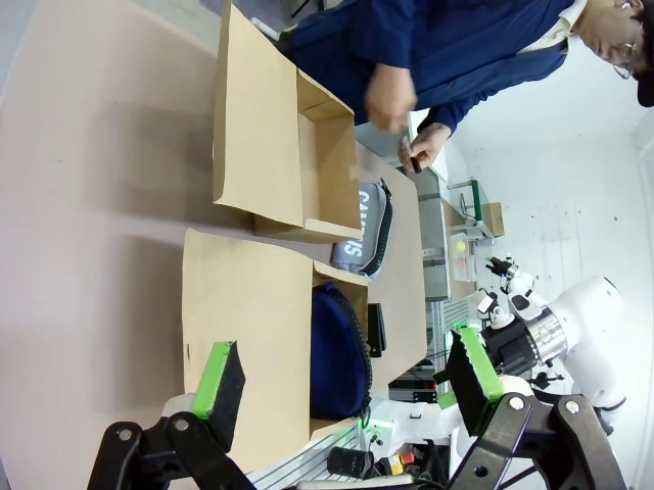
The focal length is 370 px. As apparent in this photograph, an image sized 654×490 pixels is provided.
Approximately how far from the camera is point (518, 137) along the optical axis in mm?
3023

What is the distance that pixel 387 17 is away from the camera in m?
0.548

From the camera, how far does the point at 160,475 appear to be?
0.084 m

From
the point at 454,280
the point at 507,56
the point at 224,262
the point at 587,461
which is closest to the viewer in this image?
the point at 587,461

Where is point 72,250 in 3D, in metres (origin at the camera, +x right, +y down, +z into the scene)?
(-0.239, 0.000, 0.291)

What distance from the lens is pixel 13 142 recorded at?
0.777 feet

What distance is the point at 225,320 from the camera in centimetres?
34.8

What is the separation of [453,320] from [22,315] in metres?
2.300

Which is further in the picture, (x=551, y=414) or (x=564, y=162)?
(x=564, y=162)

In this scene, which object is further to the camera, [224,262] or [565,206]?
[565,206]

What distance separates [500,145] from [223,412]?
12.081 ft

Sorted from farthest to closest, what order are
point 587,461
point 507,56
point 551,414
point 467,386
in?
point 507,56, point 467,386, point 551,414, point 587,461

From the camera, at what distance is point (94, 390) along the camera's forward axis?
0.290 meters

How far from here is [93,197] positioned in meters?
0.314

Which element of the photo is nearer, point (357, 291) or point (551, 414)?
point (551, 414)

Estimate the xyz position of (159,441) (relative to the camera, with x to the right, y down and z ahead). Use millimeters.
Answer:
(-46, 53, 85)

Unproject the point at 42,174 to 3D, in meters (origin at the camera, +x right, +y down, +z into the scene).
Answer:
(-0.262, -0.070, 0.265)

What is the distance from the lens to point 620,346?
2448 mm

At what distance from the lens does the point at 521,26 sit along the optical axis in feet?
1.820

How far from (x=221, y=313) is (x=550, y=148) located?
11.844 ft

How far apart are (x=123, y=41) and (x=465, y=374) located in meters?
0.460

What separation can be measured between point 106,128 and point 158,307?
20.2 centimetres

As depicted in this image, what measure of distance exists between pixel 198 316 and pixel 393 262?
71.6 cm
